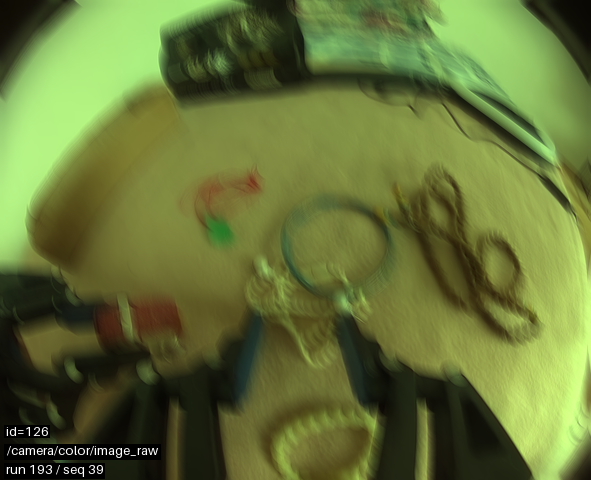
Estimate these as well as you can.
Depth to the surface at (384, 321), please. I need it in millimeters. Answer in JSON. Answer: {"estimate_mm": 118}
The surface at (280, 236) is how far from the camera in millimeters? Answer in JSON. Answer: {"estimate_mm": 150}
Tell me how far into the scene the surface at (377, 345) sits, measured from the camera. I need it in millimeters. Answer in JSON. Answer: {"estimate_mm": 89}
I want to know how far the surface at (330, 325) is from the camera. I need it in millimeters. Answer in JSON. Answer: {"estimate_mm": 121}
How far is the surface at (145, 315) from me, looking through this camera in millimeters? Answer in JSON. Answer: {"estimate_mm": 92}
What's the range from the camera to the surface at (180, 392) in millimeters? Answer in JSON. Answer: {"estimate_mm": 63}
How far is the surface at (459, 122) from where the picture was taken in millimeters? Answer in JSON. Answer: {"estimate_mm": 199}
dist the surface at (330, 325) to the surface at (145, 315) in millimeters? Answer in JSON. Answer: {"estimate_mm": 99}
